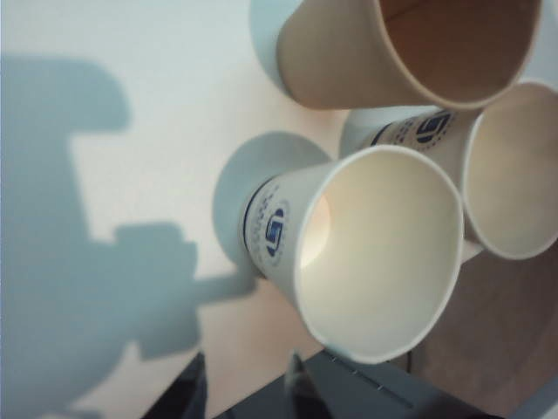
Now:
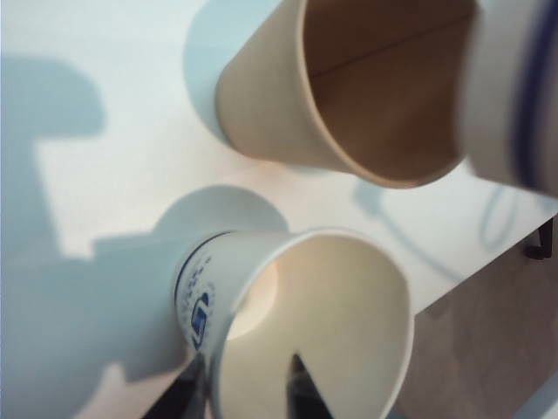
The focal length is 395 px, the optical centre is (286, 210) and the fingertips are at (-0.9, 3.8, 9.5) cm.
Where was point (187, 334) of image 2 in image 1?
[261, 250]
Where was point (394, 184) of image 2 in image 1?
[457, 105]
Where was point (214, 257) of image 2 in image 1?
[282, 184]
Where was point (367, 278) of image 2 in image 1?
[418, 203]
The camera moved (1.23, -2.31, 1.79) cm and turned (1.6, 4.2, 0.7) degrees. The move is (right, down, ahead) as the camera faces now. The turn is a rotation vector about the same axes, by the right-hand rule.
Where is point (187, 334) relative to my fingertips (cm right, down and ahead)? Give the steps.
Match in image 1: (261, 250)
Lens distortion: small
Corrected for the turn = (261, 250) rotated by (-1.6, -4.2, -0.7) degrees = (232, 262)
Shift in y = 262 - 334 = -72 px
Pixels from centre = 262 - 210 = 52 px
Depth = (focal length * move down - pixels from centre * move ahead) / shift = (395 * (-2.31) - 52 * 1.79) / (-72) = (-912.45 - 93.08) / (-72) = -1005.53 / (-72) = 14.0 cm
Right of the camera = (x - centre x) * depth / focal length = (187 - 286) * 14.0 / 395 = -3.5 cm
Down from the camera = (y - centre y) * depth / focal length = (334 - 210) * 14.0 / 395 = 4.4 cm
From the fingertips = (right, down, depth) - fingertips = (-3.5, 4.4, 14.0) - (-0.9, 3.8, 9.5) = (-2.6, 0.6, 4.5) cm
Between the fingers? no
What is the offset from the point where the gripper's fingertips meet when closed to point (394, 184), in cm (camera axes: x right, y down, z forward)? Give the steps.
Match in image 1: (457, 105)
Lens distortion: small
Corrected for the turn = (457, 105) rotated by (-1.6, -4.2, -0.7) degrees = (421, 118)
Shift in y = 118 - 184 = -66 px
Pixels from centre = 118 - 210 = -92 px
Depth = (focal length * move down - pixels from centre * move ahead) / shift = (395 * (-2.31) - (-92) * 1.79) / (-66) = (-912.45 - (-164.68)) / (-66) = -747.77 / (-66) = 11.3 cm
Right of the camera = (x - centre x) * depth / focal length = (394 - 286) * 11.3 / 395 = 3.1 cm
Down from the camera = (y - centre y) * depth / focal length = (184 - 210) * 11.3 / 395 = -0.7 cm
From the fingertips = (right, down, depth) - fingertips = (3.1, -0.7, 11.3) - (-0.9, 3.8, 9.5) = (4.0, -4.5, 1.8) cm
Between the fingers? no
